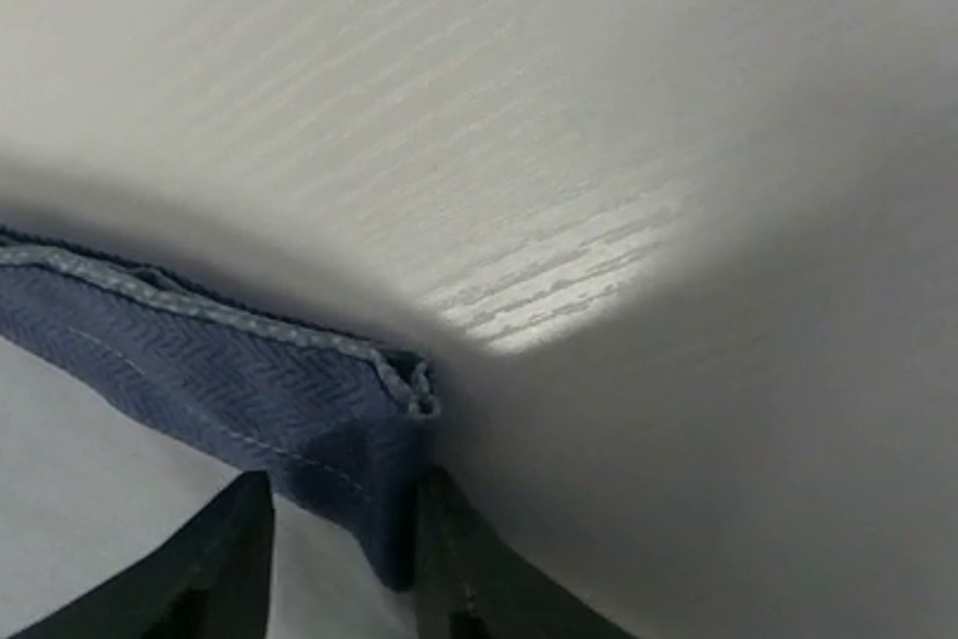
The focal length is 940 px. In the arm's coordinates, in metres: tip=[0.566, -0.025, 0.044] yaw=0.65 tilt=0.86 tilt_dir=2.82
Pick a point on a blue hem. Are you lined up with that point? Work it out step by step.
Blue hem: at (325, 382)
Spot straight below the gripper: (343, 485)
Offset right in the picture ≈ 0.003 m
Offset up in the picture ≈ 0.018 m
Picture right, in the arm's axes = (cos(yaw), sin(yaw)) = (cos(0.65), sin(0.65)) = (0.796, 0.605)
Picture up, in the arm's axes = (-sin(yaw), cos(yaw)) = (-0.605, 0.796)
Move = offset right × picture right + offset up × picture up = 0.003 × (0.796, 0.605) + 0.018 × (-0.605, 0.796) = (-0.009, 0.016) m
New position = tip + move = (0.566, -0.025) + (-0.009, 0.016) = (0.557, -0.009) m
Distance to move = √((-0.009)² + 0.016²) = 0.018 m
Lined up (within 0.02 m)? 0.018 < 0.02, so yes
